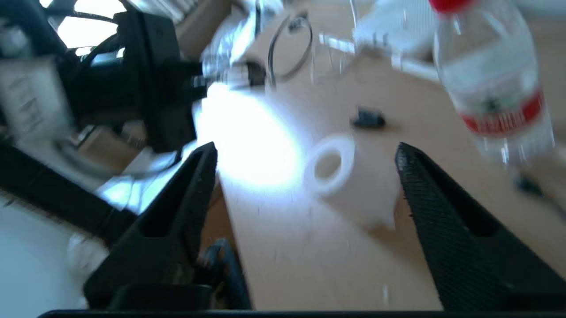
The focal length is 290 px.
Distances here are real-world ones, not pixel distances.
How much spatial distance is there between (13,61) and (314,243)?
1.179 feet

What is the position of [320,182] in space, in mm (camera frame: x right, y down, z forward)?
(41, 26, 324)

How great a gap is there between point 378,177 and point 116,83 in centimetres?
27.6

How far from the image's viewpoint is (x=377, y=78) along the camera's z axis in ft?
1.568

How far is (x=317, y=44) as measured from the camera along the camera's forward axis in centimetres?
70.0

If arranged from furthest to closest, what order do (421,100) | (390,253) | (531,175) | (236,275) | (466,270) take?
(236,275) > (421,100) > (390,253) > (531,175) > (466,270)

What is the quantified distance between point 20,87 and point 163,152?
11.2 centimetres

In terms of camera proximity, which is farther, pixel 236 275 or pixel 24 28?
pixel 236 275

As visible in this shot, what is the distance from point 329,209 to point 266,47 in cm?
71.2

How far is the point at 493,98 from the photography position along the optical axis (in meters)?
0.219

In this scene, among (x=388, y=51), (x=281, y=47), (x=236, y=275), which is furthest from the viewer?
(x=281, y=47)

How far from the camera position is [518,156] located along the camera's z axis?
267mm

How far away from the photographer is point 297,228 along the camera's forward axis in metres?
0.432

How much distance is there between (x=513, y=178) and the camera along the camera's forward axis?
268 mm

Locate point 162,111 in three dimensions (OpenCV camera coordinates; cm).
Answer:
(-10.0, -3.9, 23.3)

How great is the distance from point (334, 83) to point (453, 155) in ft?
0.982

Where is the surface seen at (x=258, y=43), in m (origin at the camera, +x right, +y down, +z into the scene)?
(-0.095, -0.424, 1.029)

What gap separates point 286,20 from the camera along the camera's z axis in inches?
37.58

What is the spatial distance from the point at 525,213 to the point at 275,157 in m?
0.406

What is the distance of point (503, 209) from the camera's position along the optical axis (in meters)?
0.261

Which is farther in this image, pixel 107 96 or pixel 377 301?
pixel 377 301

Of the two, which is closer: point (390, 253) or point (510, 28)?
point (510, 28)

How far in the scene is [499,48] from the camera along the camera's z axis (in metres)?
0.197
